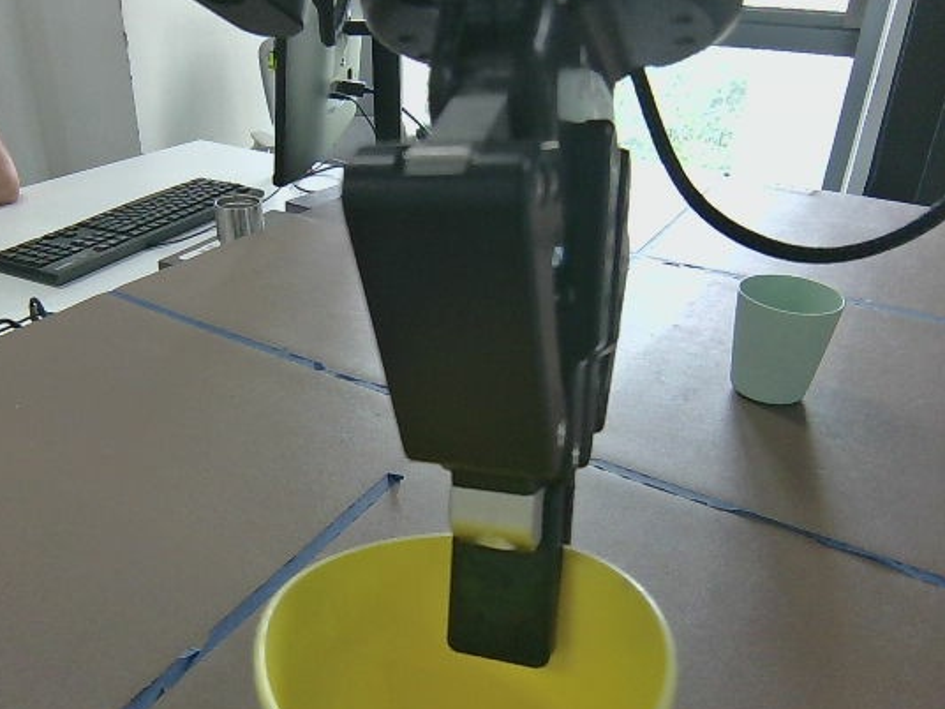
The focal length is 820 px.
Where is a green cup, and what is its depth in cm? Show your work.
Position in the image: (788, 314)
Edge pixels: (778, 402), (793, 276)
Apparent size = sqrt((793 - 778)**2 + (402 - 276)**2) = 127 px
Physical size ~ 10.0 cm
Distance = focal length * physical size / apparent size = 820 * 10.0 / 127 = 64.6 cm
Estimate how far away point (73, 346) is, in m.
0.708
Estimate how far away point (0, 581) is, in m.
0.459
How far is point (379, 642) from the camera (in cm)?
18.1
